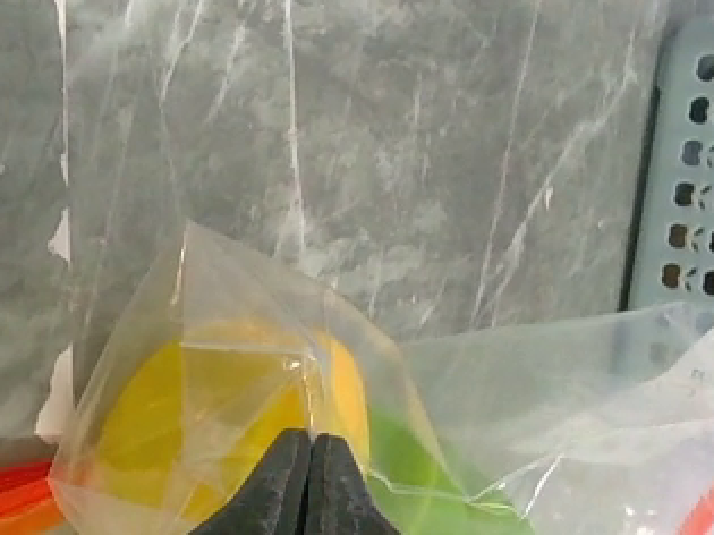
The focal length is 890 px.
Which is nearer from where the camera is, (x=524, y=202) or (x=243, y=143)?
(x=243, y=143)

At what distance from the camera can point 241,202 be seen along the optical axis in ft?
0.748

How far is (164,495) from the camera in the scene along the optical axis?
17.4cm

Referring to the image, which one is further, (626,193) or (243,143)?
(626,193)

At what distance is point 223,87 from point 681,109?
0.338 meters

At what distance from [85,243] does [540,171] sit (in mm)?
243

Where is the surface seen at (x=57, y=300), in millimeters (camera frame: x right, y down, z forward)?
(-62, 7, 184)

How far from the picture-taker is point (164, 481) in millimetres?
175

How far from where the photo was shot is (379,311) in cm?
29.2

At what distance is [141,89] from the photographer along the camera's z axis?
0.196m

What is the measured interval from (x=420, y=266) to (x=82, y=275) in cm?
14.6

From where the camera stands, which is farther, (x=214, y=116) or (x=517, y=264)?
(x=517, y=264)

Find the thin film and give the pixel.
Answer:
[311,388]

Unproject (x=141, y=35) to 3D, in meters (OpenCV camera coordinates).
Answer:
(-0.046, -0.049, 0.193)

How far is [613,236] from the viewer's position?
0.482 metres

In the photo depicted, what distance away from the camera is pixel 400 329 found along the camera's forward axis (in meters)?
0.306

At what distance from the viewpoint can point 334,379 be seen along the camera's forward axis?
7.56 inches

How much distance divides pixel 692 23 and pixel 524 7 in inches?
7.47
